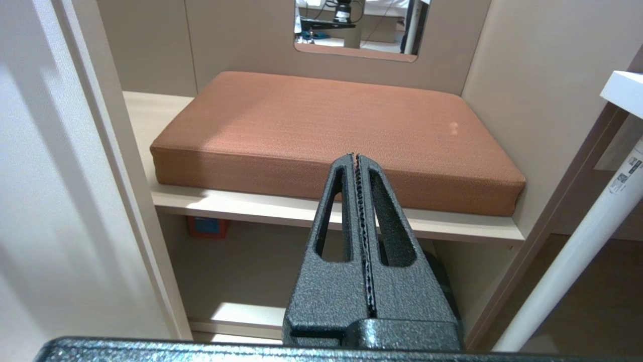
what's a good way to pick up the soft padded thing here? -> grip it by an edge
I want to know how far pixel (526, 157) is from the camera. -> 59.9 cm.
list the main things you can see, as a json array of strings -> ["cushion", "shelf", "gripper", "mirror", "white pole"]
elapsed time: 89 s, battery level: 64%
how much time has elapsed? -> 89 s
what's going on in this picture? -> a dark gripper is pointing into a pale cubby with a reddish-brown cushion on a shelf and a mirror-like panel on the back wall.
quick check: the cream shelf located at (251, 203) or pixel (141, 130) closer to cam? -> The cream shelf located at (251, 203).
